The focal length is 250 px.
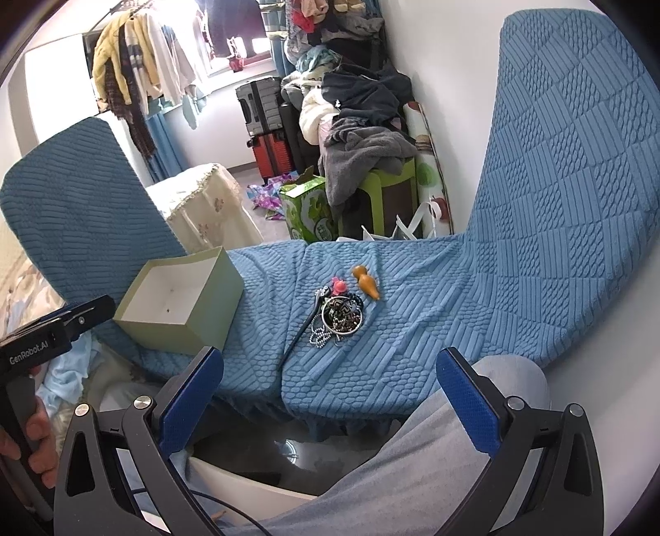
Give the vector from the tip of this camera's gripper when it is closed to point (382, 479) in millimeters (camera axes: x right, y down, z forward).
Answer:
(51, 161, 51)

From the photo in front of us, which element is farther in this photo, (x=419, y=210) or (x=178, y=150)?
(x=178, y=150)

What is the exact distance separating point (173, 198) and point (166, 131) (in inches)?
80.12

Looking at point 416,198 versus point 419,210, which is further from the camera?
point 416,198

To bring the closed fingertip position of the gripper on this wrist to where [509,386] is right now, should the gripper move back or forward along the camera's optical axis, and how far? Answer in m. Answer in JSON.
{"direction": "forward", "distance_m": 0.072}

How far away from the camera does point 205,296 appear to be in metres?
0.383

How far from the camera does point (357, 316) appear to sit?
0.415 m

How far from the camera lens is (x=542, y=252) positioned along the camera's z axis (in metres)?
0.253

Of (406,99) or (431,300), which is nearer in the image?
(431,300)

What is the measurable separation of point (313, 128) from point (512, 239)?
3.743ft

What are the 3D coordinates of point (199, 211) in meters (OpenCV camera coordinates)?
(-0.439, -0.215, 0.768)

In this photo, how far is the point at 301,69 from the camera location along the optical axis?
125.9cm

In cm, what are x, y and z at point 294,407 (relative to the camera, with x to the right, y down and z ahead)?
(-4.9, 19.4, 33.3)

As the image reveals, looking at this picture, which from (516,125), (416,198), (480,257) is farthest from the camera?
(416,198)

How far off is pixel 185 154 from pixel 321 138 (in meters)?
1.940

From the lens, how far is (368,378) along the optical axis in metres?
0.347

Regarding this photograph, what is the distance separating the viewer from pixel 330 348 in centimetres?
39.2

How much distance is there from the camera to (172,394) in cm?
6.9

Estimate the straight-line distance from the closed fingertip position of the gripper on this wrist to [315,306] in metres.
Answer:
0.314

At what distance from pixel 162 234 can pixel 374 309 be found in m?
0.561

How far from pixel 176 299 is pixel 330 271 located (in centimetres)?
38.2

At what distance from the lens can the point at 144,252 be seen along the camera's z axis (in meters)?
0.502

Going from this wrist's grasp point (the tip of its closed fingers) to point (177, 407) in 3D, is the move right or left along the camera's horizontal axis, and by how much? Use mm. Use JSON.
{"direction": "left", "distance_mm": 52}

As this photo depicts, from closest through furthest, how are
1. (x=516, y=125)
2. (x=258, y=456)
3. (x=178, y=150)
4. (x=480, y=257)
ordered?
(x=516, y=125)
(x=480, y=257)
(x=258, y=456)
(x=178, y=150)

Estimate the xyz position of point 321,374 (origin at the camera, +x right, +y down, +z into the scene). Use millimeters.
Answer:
(-9, 148, 357)

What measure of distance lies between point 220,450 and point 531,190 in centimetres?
101.9

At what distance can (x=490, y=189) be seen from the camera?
378 mm
